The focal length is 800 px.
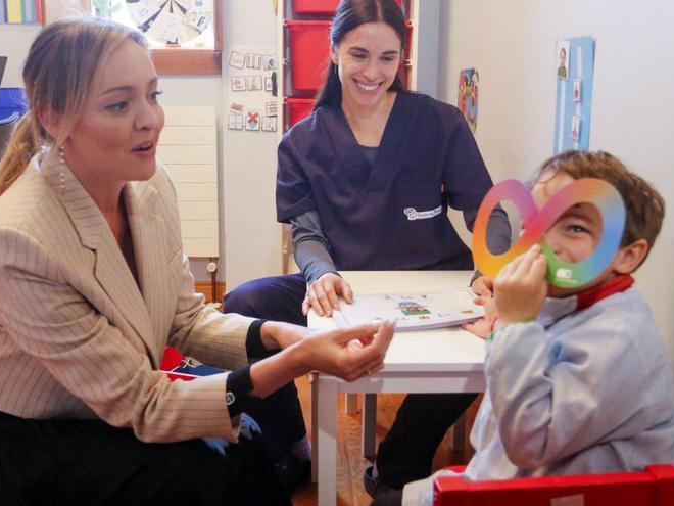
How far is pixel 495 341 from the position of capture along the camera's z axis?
3.09 feet

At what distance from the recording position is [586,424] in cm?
92

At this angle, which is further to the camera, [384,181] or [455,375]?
[384,181]

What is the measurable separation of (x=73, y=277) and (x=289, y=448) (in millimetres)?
940

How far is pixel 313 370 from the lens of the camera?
47.6 inches

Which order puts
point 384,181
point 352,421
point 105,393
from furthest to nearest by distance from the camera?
point 352,421, point 384,181, point 105,393

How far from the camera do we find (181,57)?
3.36 meters

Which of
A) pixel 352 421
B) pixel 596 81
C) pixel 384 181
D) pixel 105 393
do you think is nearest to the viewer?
pixel 105 393

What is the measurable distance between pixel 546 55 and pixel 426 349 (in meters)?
0.95

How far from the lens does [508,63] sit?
7.25 ft

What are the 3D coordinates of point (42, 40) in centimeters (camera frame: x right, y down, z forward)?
(-45, -32, 122)

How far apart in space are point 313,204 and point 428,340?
0.71 meters

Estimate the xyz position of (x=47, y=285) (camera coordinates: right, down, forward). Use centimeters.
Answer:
(-42, 5, 115)

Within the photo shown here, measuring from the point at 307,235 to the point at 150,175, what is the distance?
645 millimetres

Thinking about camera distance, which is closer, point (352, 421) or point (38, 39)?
point (38, 39)

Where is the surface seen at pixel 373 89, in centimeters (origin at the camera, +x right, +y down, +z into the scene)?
(9, -38, 189)

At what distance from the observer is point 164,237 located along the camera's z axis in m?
1.41

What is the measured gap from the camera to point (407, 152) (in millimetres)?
1901

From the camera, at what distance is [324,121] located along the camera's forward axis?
195cm

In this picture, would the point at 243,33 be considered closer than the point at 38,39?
No

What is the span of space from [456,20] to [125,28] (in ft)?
5.95

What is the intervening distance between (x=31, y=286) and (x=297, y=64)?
6.49 feet

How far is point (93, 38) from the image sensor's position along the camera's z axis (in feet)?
3.93
